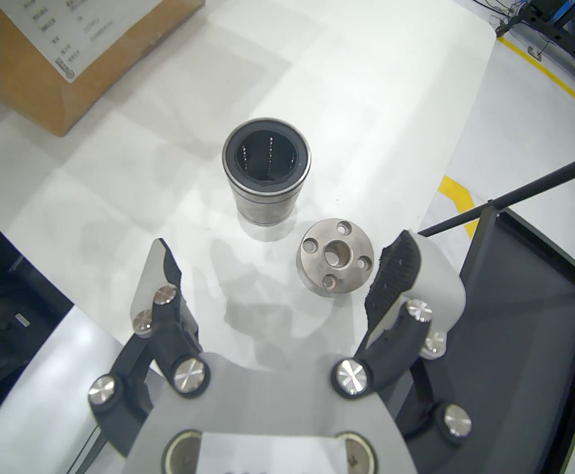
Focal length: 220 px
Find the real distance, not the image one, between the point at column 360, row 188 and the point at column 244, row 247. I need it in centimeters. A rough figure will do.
They're about 12 centimeters apart.
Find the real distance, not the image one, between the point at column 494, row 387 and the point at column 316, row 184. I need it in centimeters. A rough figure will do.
They're about 52 centimeters apart.
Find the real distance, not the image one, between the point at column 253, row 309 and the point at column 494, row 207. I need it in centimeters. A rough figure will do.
They're about 56 centimeters apart.
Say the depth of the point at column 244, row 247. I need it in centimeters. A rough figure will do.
The camera is 18 centimeters from the point at column 244, row 247.
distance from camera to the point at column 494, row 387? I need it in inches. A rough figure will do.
14 inches, roughly.
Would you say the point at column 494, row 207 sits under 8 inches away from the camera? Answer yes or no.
No
